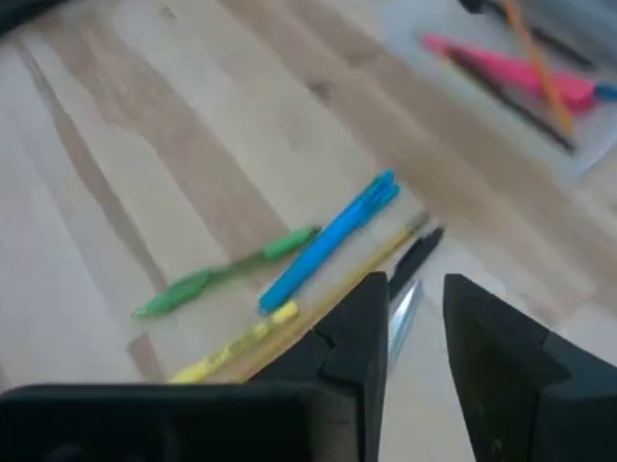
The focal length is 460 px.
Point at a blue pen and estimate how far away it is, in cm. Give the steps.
Position in the image: (381, 190)
Edge pixels: (259, 308), (394, 179)
Size in pixels = sqrt((394 - 259)^2 + (308 - 179)^2) = 187 px
Real size: about 13.1 cm
Depth = focal length * real size / size in pixels = 460 * 13.1 / 187 = 32.2 cm
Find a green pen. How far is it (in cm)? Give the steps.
Position in the image: (189, 287)
Edge pixels: (133, 315), (318, 226)
Size in pixels = sqrt((318 - 133)^2 + (315 - 226)^2) = 205 px
Real size: about 14.1 cm
Depth = focal length * real size / size in pixels = 460 * 14.1 / 205 = 31.6 cm
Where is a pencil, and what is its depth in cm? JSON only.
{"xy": [513, 7], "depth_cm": 39.3}
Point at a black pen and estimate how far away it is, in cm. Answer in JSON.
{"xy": [422, 246], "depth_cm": 31.9}
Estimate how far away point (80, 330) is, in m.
0.316
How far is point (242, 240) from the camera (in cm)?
33.7
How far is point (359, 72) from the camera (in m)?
0.403
